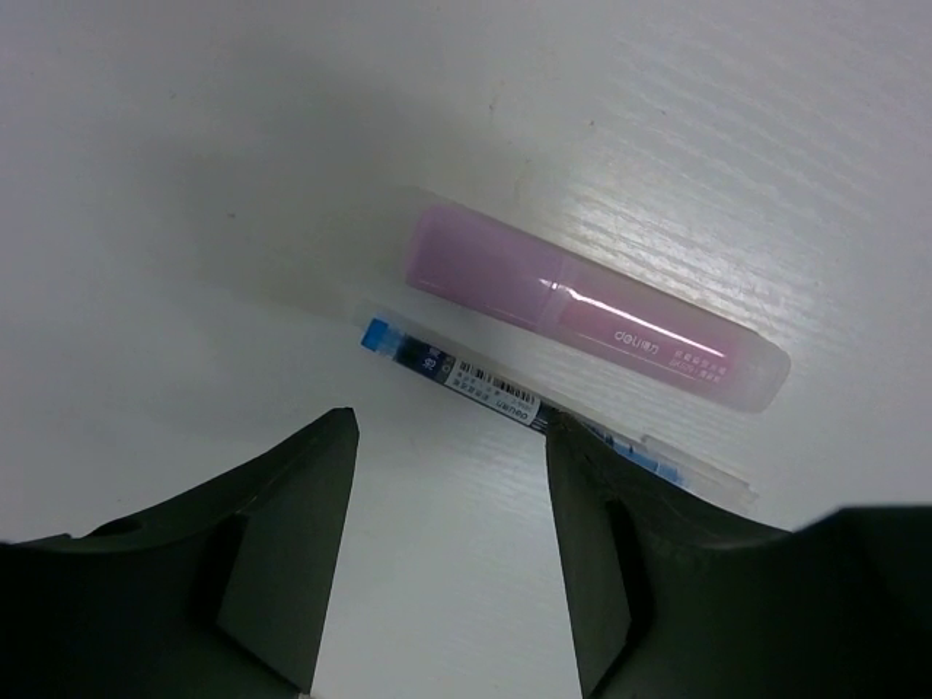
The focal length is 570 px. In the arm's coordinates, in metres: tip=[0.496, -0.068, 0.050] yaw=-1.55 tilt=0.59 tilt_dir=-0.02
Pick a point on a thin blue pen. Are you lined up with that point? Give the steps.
Thin blue pen: at (463, 373)
Going straight down, the gripper lands at: (446, 384)
Offset right in the picture ≈ 0.005 m
Offset up in the picture ≈ 0.004 m
Picture right, in the arm's axes = (cos(yaw), sin(yaw)) = (cos(-1.55), sin(-1.55)) = (0.021, -1.000)
Picture up, in the arm's axes = (-sin(yaw), cos(yaw)) = (1.000, 0.021)
Move = offset right × picture right + offset up × picture up = 0.005 × (0.021, -1.000) + 0.004 × (1.000, 0.021) = (0.004, -0.005) m
Target = tip + move = (0.496, -0.068) + (0.004, -0.005) = (0.500, -0.073) m
Length of the move = √(0.004² + (-0.005)²) = 0.006 m
Lined up (within 0.02 m)? 0.006 < 0.02, so yes
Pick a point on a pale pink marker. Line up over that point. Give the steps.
Pale pink marker: at (590, 309)
Going straight down, the gripper lands at: (446, 384)
Offset right in the picture ≈ 0.040 m
Offset up in the picture ≈ 0.026 m
Picture right, in the arm's axes = (cos(yaw), sin(yaw)) = (cos(-1.55), sin(-1.55)) = (0.021, -1.000)
Picture up, in the arm's axes = (-sin(yaw), cos(yaw)) = (1.000, 0.021)
Move = offset right × picture right + offset up × picture up = 0.040 × (0.021, -1.000) + 0.026 × (1.000, 0.021) = (0.027, -0.039) m
Target = tip + move = (0.496, -0.068) + (0.027, -0.039) = (0.523, -0.107) m
Length of the move = √(0.027² + (-0.039)²) = 0.047 m
Lined up before the move (within 0.02 m)? 0.047 ≥ 0.02, so no
